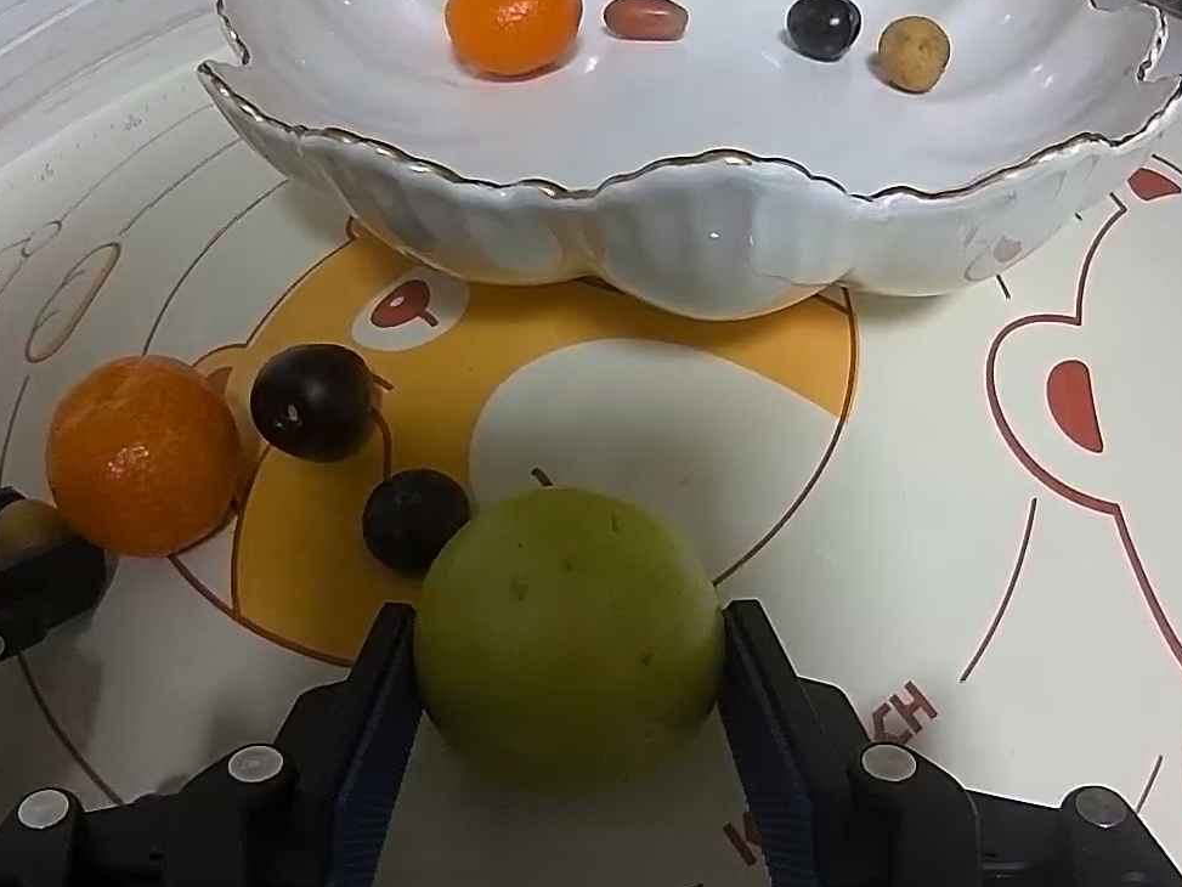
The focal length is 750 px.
Out of the larger dark plum and the green apple, which is the smaller object in actual size?

larger dark plum

State whether the larger dark plum lies to the right or left of the mandarin as seen in the image.

left

Quick one: in the image, is the tan round fruit at pixel <914, 52> right of the larger dark plum or left of it?

right

If the scalloped white bowl at pixel <680, 220> stays put, which way does the larger dark plum go to reach it, right or left?

right

